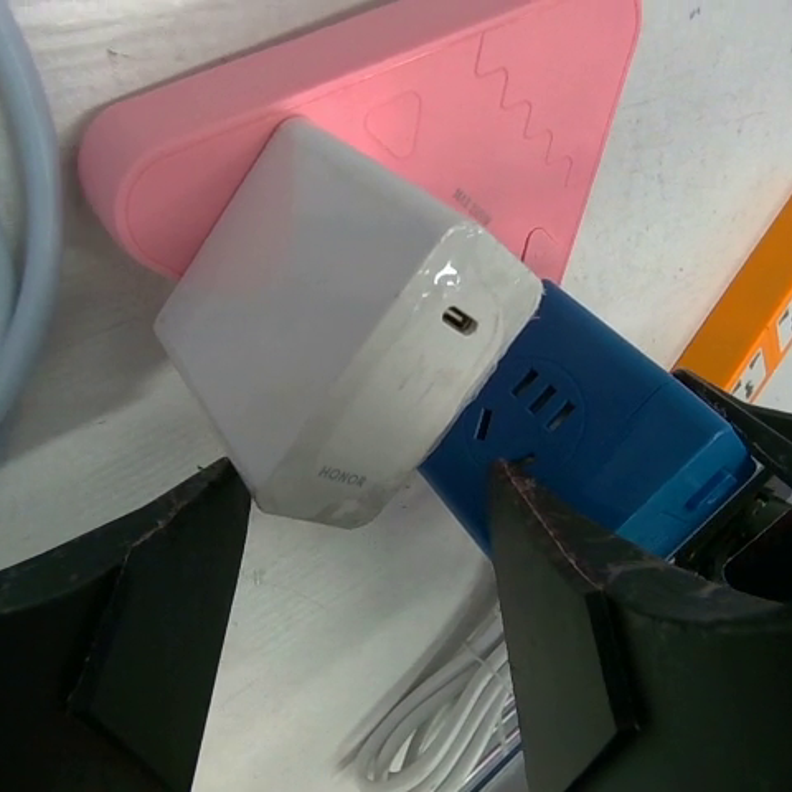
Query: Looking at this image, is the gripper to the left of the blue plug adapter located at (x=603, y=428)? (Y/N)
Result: Y.
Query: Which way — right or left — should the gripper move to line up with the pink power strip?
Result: Right.
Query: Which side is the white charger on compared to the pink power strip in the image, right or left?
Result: Left.
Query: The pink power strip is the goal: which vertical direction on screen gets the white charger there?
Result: Up.
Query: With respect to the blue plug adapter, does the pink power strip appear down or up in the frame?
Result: Up.
